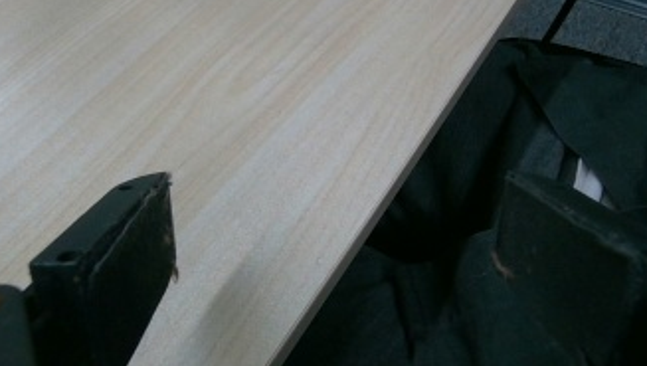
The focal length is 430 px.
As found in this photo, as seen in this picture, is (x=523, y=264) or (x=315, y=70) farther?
(x=315, y=70)

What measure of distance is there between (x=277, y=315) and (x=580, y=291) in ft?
0.24

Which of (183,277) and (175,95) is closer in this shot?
(183,277)

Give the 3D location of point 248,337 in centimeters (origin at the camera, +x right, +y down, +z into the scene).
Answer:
(-2.0, 4.1, 11.5)

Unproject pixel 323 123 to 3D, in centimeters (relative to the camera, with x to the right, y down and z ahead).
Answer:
(0.0, -2.0, 14.5)

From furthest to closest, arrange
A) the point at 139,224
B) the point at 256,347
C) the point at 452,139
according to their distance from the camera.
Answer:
1. the point at 452,139
2. the point at 256,347
3. the point at 139,224

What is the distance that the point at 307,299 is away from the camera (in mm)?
119

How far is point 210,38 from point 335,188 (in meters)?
0.08

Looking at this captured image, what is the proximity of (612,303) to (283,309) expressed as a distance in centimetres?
7.6

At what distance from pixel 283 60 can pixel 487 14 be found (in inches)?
3.16

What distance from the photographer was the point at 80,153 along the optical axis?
143 mm

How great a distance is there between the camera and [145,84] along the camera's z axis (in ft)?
0.51

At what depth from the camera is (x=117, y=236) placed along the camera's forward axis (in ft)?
0.23

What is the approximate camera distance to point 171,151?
14.2 centimetres

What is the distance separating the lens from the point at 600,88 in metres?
0.25

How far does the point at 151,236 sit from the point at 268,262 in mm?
45

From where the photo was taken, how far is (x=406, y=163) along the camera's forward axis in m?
0.14

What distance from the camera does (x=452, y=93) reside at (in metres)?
0.15

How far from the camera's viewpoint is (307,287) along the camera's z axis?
12.0cm

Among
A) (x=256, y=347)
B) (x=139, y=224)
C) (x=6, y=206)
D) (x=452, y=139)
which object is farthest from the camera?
(x=452, y=139)

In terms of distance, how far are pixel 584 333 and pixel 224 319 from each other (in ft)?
0.27

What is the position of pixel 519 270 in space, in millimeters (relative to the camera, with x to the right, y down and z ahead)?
(40, 18, 91)

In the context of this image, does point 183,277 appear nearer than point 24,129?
Yes
